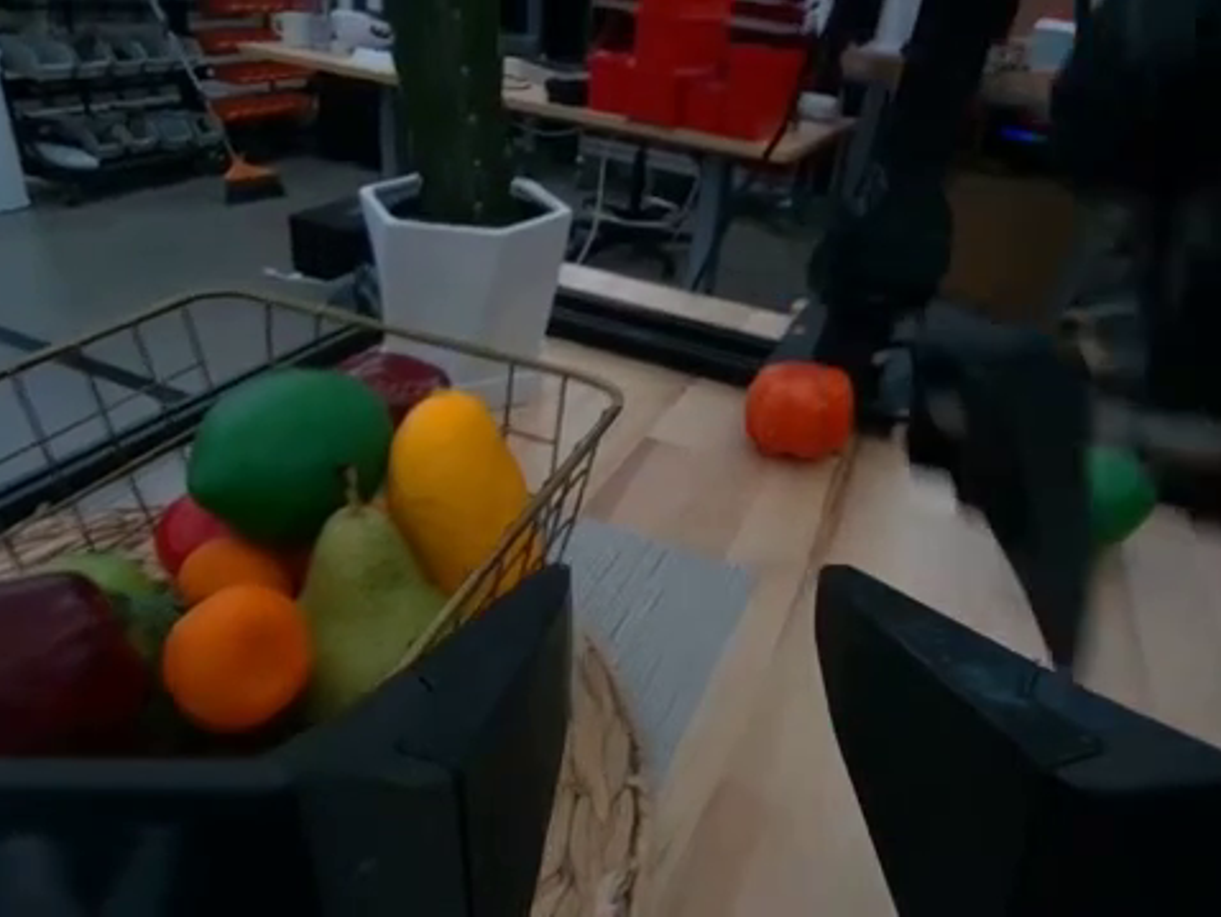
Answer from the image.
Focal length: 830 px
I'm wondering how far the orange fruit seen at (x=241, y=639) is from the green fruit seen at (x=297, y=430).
9.1 centimeters or so.
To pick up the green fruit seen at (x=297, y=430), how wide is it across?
Around 7.8 centimeters, I'd say.
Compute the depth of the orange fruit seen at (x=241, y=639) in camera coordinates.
Close to 25.8 centimeters.
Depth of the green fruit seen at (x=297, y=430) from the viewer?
I'd estimate 31.8 centimeters.
